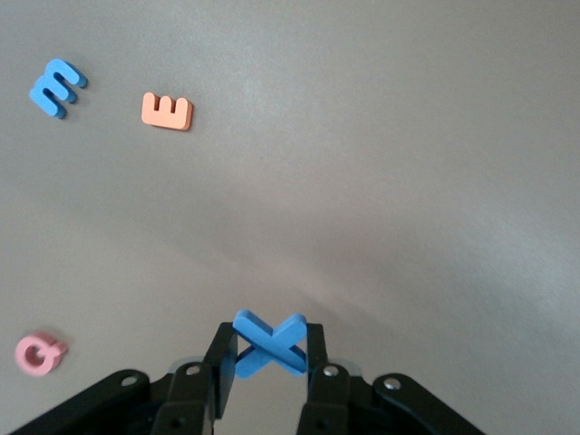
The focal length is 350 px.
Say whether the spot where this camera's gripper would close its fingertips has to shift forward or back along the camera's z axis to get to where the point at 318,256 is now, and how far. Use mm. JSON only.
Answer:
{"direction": "forward", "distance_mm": 76}

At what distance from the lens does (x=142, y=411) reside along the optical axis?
105 millimetres

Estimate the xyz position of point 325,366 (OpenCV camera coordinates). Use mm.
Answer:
(11, 50, 121)

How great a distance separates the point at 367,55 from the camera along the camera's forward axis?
21.8 cm

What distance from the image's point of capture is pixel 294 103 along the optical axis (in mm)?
228

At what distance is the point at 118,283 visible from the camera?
0.862 feet

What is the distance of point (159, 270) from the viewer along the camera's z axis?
25.7 cm

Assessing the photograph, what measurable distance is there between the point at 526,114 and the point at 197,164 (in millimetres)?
212

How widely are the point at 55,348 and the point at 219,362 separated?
22.0cm

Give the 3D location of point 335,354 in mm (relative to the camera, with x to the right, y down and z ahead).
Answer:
(30, 94, 248)

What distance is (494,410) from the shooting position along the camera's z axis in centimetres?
23.9

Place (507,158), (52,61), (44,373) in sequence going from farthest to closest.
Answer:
(44,373)
(52,61)
(507,158)

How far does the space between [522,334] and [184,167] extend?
0.832 ft

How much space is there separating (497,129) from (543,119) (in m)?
0.027

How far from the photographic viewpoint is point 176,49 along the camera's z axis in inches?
9.18

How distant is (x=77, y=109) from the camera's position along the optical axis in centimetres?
24.8

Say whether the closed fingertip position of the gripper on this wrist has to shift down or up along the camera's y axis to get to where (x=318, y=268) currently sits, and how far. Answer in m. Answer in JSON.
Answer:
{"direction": "up", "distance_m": 0.030}

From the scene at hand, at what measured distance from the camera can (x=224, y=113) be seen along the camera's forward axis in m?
0.235

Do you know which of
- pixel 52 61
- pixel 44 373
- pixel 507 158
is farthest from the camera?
pixel 44 373

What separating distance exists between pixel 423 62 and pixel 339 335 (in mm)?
187

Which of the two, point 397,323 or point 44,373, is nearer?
point 397,323

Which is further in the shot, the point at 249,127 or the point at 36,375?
the point at 36,375

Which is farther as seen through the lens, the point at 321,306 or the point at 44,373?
the point at 44,373

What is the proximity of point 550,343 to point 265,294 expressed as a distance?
19.2 centimetres

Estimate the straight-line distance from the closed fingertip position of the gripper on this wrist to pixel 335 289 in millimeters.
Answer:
88

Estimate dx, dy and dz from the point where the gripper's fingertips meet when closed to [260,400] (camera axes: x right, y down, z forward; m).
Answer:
(-0.014, 0.071, 0.097)

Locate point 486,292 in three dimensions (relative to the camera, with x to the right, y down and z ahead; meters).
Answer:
(0.127, 0.046, 0.229)
